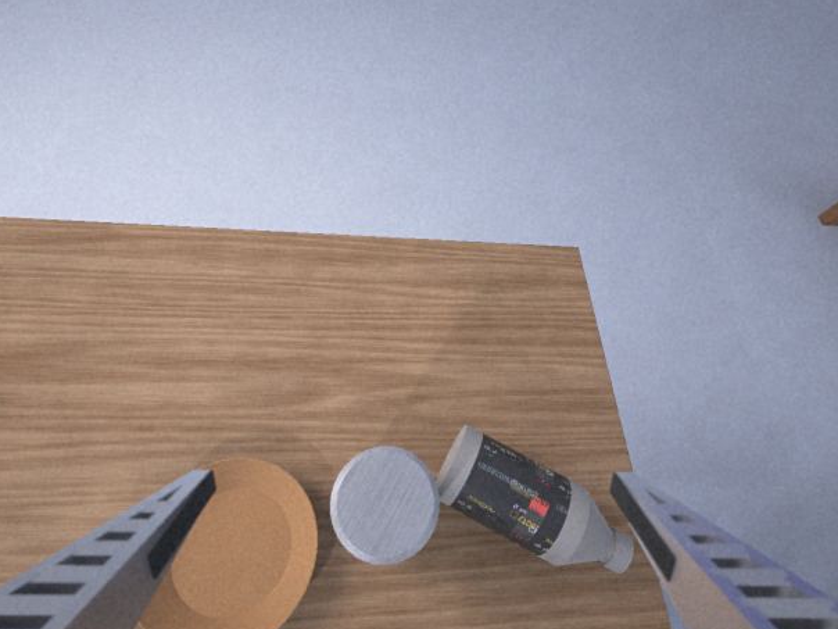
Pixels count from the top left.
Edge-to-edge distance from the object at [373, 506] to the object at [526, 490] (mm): 9
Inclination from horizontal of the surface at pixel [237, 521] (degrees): 0
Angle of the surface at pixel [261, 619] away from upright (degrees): 55
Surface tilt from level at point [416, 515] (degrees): 0
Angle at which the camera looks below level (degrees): 61
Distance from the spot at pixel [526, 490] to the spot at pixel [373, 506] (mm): 130
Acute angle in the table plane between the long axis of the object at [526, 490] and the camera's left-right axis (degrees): 27
